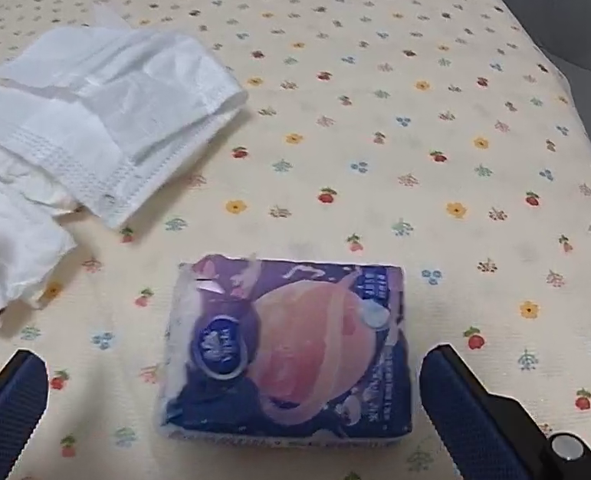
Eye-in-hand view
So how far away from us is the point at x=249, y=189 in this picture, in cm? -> 19.7 cm
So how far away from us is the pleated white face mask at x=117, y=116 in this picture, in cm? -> 16.9 cm
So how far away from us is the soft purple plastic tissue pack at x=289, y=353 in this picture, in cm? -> 12.9 cm
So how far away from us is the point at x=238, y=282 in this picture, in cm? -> 14.2 cm
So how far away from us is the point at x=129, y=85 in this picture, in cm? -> 17.7 cm
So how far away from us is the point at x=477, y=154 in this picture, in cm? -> 20.7 cm
